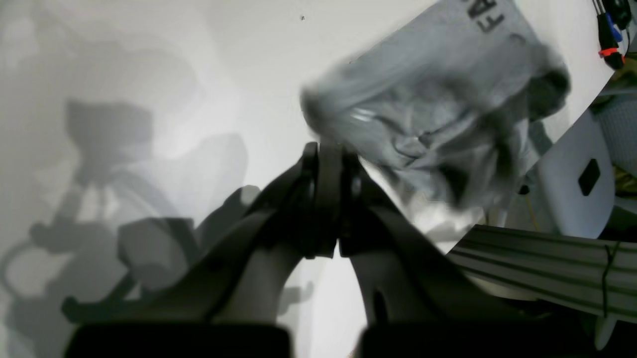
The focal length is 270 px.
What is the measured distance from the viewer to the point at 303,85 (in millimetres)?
256

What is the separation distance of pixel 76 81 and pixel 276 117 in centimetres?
13.9

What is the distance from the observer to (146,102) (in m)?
0.197

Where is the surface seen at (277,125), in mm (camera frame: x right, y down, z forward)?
(-42, -51, 242)

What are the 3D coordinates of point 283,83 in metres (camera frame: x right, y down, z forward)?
(-0.037, -0.090, 0.246)

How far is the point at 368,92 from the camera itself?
291mm

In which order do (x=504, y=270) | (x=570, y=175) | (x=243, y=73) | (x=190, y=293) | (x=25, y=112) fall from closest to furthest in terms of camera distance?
1. (x=190, y=293)
2. (x=25, y=112)
3. (x=243, y=73)
4. (x=504, y=270)
5. (x=570, y=175)

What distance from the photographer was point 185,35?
212 millimetres

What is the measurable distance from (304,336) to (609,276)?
31.1 centimetres

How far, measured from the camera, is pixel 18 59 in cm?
16.5

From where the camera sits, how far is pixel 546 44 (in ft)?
1.467

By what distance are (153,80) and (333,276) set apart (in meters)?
0.218

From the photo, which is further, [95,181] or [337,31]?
[337,31]

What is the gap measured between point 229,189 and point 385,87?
0.658 ft

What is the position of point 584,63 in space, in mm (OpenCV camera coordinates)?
(509, -232, 518)

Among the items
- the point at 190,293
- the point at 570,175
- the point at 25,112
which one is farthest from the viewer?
the point at 570,175

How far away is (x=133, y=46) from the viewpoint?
0.195 meters

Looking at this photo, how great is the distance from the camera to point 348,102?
0.277 meters

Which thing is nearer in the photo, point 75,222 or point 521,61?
point 75,222

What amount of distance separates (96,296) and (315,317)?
6.45 inches

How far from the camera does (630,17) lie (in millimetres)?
601

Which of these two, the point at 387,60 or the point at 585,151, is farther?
the point at 585,151

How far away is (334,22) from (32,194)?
0.911 feet
